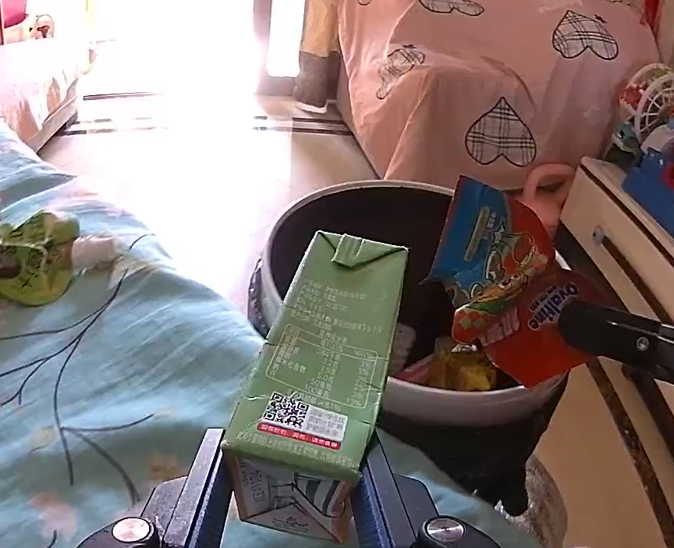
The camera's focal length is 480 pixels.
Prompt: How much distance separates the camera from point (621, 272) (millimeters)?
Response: About 1016 mm

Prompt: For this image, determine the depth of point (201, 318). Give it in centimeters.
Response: About 24.7 cm

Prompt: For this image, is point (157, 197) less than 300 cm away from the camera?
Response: Yes

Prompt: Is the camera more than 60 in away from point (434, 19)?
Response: No

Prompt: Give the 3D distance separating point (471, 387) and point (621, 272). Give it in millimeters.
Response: About 906 mm

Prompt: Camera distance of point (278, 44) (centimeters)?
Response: About 208.4 cm

